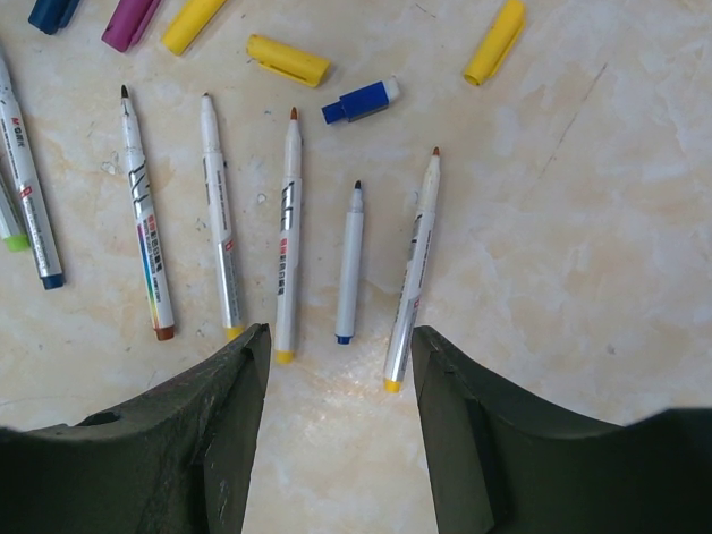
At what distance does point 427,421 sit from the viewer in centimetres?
12.4

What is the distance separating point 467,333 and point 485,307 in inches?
0.69

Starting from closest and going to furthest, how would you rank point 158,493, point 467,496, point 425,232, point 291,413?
point 158,493, point 467,496, point 425,232, point 291,413

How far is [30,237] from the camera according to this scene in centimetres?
23.6

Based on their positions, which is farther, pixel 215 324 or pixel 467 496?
pixel 215 324

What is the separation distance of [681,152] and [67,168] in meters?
0.330

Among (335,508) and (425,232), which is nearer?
(425,232)

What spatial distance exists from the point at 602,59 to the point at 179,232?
242 millimetres

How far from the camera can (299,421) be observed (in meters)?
0.255

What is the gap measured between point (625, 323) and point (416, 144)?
0.153 metres

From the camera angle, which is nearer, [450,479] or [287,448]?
[450,479]

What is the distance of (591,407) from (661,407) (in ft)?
0.141

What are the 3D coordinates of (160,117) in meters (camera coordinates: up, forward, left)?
(0.079, 0.234, 0.104)

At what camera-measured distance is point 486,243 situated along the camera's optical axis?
24.2 cm

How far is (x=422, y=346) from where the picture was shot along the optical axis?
0.431 ft

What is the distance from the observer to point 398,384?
0.799ft

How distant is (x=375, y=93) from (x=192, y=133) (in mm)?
99

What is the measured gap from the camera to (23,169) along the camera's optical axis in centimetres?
23.1

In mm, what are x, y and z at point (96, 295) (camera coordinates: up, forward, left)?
(-16, 246, 145)

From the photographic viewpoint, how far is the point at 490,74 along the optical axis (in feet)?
0.744

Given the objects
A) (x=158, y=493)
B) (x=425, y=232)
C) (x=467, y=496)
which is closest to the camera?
(x=158, y=493)

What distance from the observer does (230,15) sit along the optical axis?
8.98 inches

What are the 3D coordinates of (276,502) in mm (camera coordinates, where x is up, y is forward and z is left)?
(-141, 261, 48)
